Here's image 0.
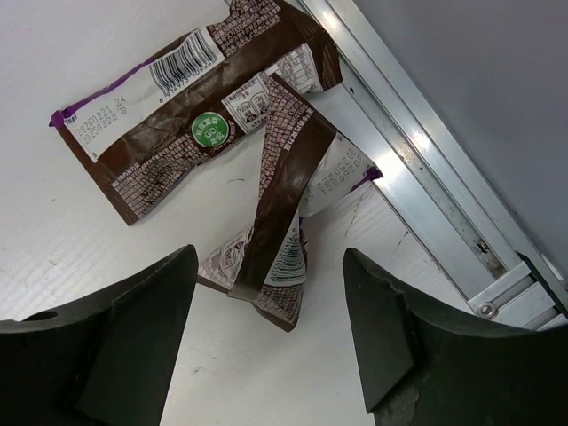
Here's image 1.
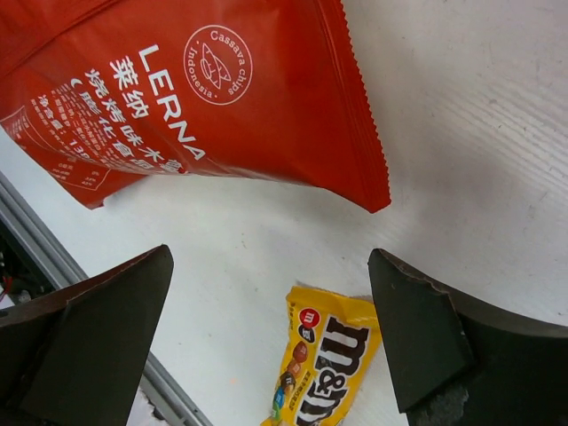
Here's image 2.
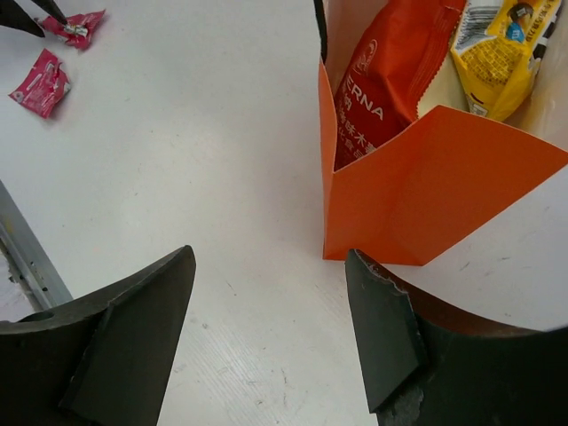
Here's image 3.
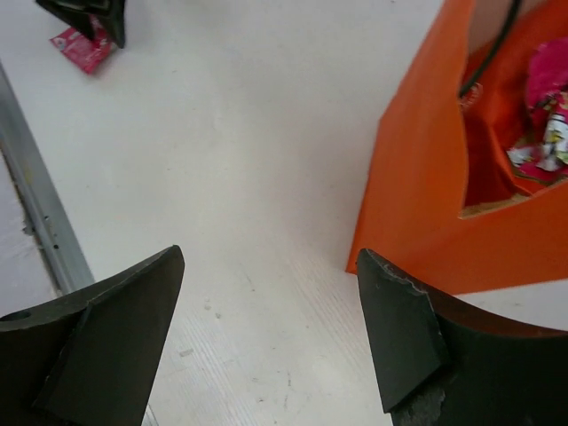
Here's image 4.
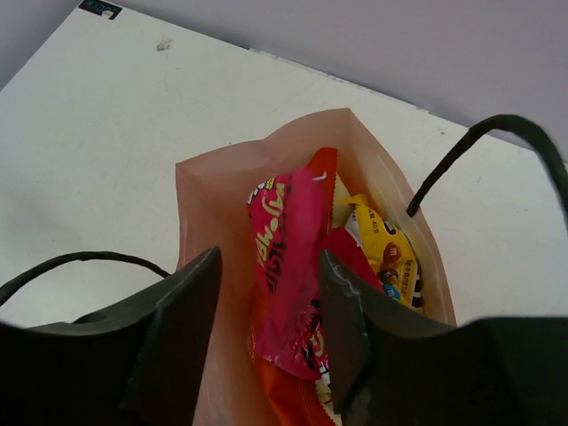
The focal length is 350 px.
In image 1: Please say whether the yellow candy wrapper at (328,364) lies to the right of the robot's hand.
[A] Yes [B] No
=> A
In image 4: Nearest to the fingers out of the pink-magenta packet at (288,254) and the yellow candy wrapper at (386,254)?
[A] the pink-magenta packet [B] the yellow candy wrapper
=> A
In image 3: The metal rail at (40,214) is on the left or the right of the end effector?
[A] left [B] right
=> A
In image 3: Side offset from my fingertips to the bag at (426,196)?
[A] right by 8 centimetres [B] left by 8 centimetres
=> A
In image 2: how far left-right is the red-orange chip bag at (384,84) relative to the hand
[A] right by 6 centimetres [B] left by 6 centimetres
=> A
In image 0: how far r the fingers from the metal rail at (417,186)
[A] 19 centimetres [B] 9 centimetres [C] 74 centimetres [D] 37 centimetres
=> B
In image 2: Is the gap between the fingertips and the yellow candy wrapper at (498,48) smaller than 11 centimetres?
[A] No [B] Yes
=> A
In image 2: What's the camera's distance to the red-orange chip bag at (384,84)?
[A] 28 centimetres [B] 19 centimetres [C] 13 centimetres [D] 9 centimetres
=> B
